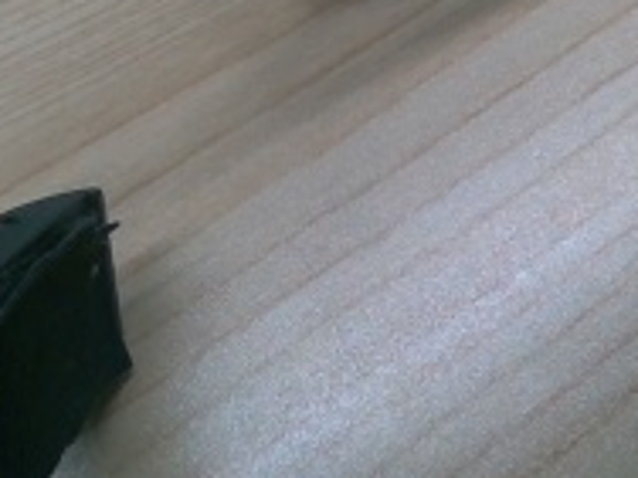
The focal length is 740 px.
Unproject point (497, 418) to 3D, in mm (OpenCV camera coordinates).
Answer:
(23, 23, 94)

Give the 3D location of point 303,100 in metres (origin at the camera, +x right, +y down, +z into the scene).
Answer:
(-0.002, -0.022, 0.115)

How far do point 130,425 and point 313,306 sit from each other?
2.7cm

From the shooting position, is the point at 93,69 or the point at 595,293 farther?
the point at 93,69

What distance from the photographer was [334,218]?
0.11 metres

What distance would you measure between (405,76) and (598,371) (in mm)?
53

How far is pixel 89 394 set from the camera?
8.4 cm

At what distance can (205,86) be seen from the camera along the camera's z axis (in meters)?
0.12

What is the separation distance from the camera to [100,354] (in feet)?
0.28

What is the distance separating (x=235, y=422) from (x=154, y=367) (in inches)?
0.53

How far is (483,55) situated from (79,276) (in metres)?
0.07

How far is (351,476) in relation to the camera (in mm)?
94

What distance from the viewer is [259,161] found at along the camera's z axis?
0.11 m

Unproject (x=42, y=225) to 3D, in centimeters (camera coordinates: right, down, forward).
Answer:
(-2.7, -0.2, 7.5)

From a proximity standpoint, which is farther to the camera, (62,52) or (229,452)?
(62,52)

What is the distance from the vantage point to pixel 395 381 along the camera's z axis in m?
0.10

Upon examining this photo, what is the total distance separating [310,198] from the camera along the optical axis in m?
0.11

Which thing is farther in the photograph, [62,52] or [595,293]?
[62,52]

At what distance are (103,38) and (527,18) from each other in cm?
7.0

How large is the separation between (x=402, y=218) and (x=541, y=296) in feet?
0.07

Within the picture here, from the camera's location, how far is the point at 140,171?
0.11 metres
